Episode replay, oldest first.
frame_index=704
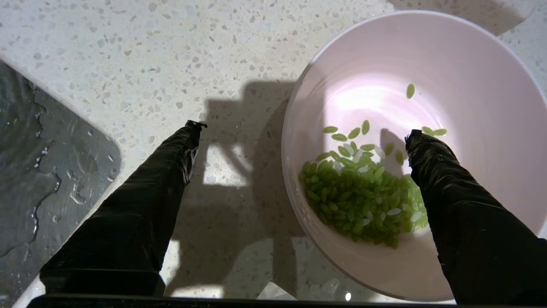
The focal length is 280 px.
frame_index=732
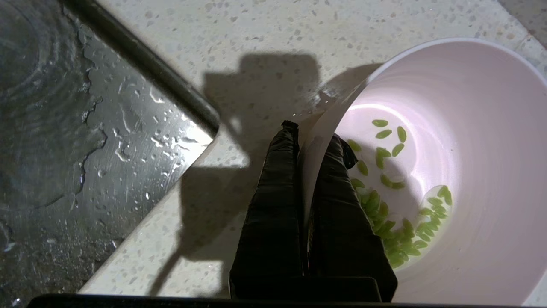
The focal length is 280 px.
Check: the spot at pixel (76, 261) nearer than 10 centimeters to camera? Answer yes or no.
No.
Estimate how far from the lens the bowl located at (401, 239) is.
About 15.8 centimeters.
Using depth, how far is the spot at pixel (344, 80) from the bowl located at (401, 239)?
About 9.8 centimeters.
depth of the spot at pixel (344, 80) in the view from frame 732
About 16.7 centimeters.
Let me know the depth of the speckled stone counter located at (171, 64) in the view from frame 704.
About 15.7 centimeters.
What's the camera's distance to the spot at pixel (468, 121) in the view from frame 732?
About 14.6 centimeters.
